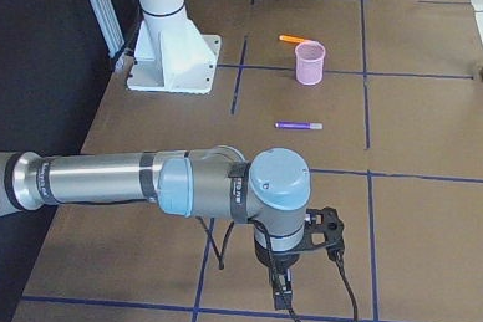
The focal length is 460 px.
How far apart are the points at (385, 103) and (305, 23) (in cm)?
45.6
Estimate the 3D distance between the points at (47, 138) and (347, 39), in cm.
98.9
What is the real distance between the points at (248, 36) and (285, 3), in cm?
23.9
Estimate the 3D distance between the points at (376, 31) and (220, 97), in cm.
60.1
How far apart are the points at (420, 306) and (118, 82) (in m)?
1.089
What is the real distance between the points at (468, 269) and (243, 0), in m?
1.213
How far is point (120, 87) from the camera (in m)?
1.422
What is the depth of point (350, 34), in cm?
157.8
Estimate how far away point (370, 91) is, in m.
1.416
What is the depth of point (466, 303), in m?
1.031
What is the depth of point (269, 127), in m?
1.335
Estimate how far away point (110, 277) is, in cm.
106.4
